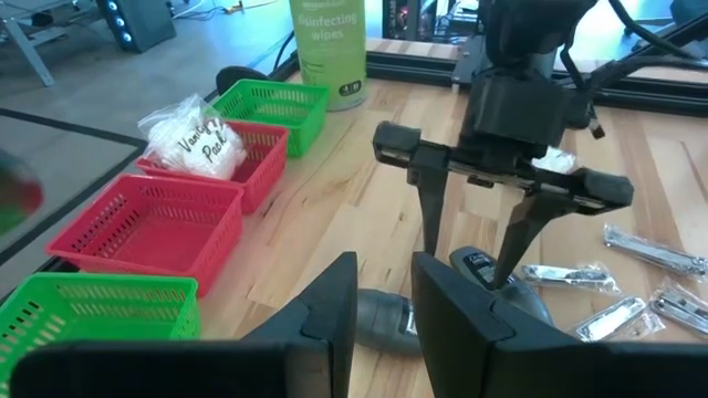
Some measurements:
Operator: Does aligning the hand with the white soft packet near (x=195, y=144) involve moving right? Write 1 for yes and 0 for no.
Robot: 0
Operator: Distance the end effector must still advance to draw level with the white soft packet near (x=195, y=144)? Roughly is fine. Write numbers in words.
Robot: Three hundred fourteen millimetres.
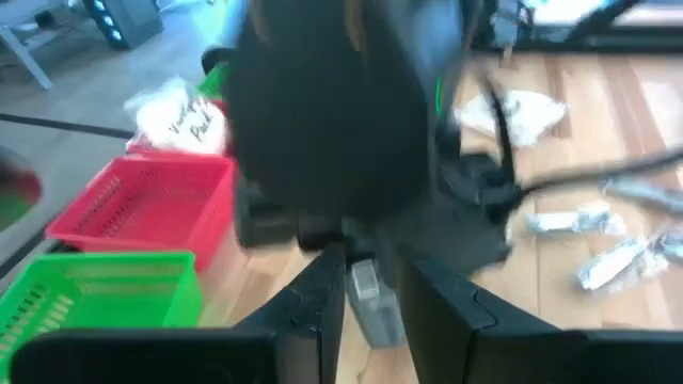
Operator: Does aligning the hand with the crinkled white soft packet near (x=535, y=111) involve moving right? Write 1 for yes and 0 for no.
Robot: 1
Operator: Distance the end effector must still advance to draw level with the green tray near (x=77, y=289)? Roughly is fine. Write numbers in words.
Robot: One hundred seventy-two millimetres.
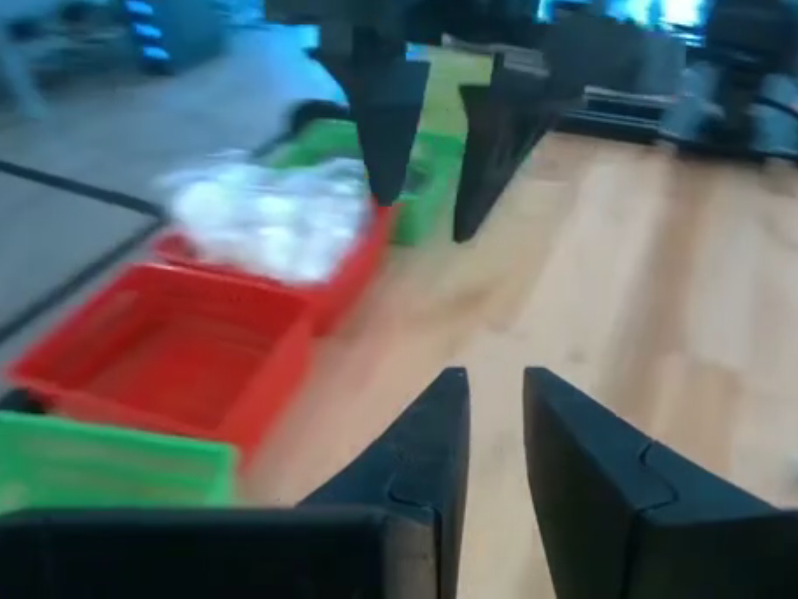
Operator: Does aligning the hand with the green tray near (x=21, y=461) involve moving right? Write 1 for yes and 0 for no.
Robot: 0
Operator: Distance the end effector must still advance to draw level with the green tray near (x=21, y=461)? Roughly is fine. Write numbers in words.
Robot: One hundred fifty-nine millimetres.
